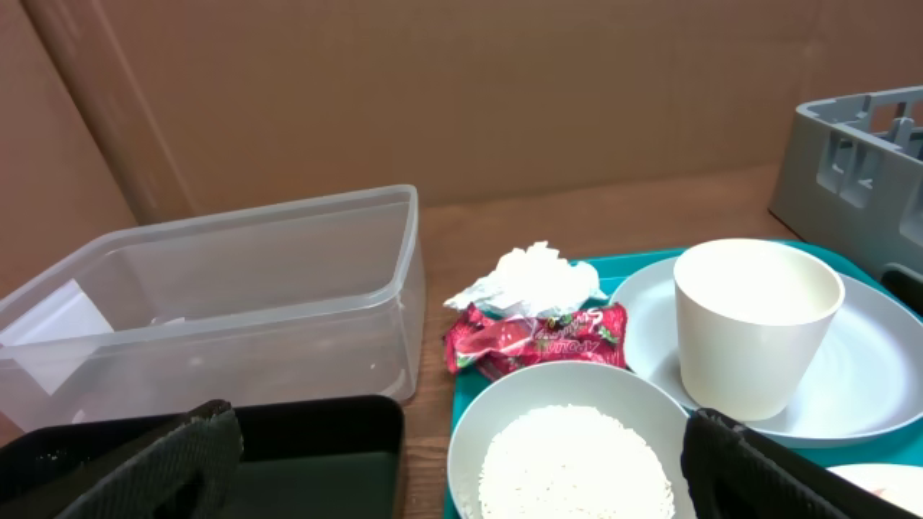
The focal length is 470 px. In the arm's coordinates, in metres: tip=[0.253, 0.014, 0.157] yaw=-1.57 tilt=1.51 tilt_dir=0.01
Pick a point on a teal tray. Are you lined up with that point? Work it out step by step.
Teal tray: at (896, 447)
Spot straight below the gripper: below the image
Error right in the image: about 0.204 m
Error up in the image: about 0.098 m
Image right, in the arm's axes = (cos(yaw), sin(yaw)) = (cos(-1.57), sin(-1.57)) = (0.001, -1.000)
Image up, in the arm's axes = (-sin(yaw), cos(yaw)) = (1.000, 0.001)
Move = error right * image right + error up * image up = 0.204 * (0.001, -1.000) + 0.098 * (1.000, 0.001) = (0.098, -0.204) m
Target = tip + move = (0.253, 0.014) + (0.098, -0.204) = (0.351, -0.190) m
Distance to move = sqrt(0.098^2 + (-0.204)^2) = 0.226 m
Lined up (within 0.02 m)? 0.226 >= 0.02, so no
